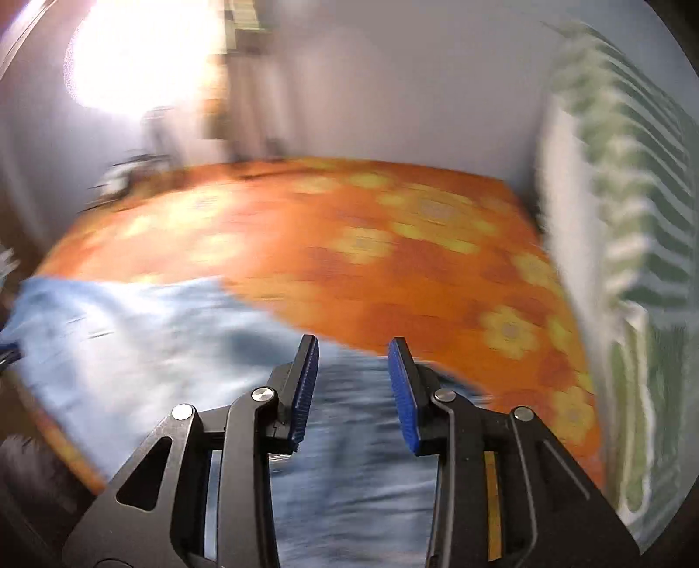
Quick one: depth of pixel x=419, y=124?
About 0.448 meters.

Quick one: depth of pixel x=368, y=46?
About 0.344 meters.

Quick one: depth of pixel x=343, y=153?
About 0.512 meters.

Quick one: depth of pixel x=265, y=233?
About 0.355 meters.

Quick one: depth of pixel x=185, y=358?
About 0.200 meters.

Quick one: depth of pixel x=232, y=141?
About 0.490 meters.

